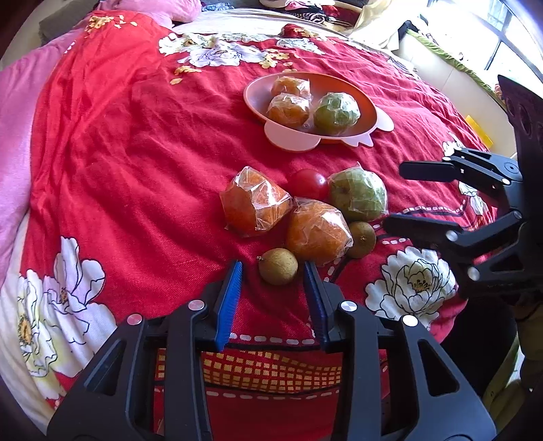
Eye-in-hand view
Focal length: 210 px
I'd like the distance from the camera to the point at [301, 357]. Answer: About 3.8 in.
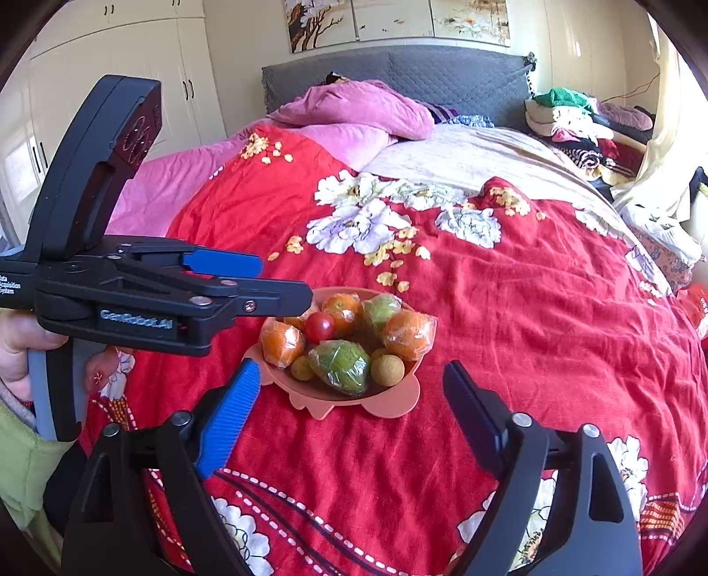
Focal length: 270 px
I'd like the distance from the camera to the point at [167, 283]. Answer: About 3.3 in.
